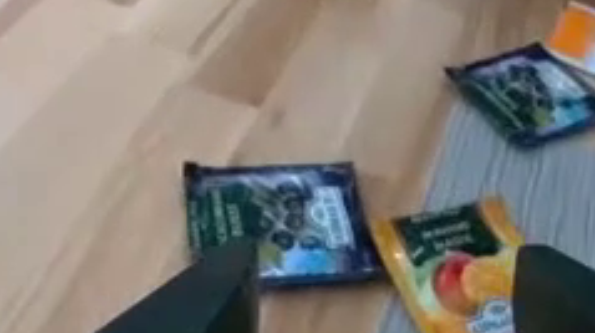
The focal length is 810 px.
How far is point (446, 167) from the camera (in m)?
0.377
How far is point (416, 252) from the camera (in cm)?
33.2
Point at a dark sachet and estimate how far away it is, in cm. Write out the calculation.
Location: (285, 207)
Edges: (187, 224), (364, 224)
Size in the image = 364 − 187 = 177 px
True size ≈ 7.2 cm
Distance = focal length × true size / size in the image = 810 × 7.2 / 177 = 32.9 cm
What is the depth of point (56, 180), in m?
0.336
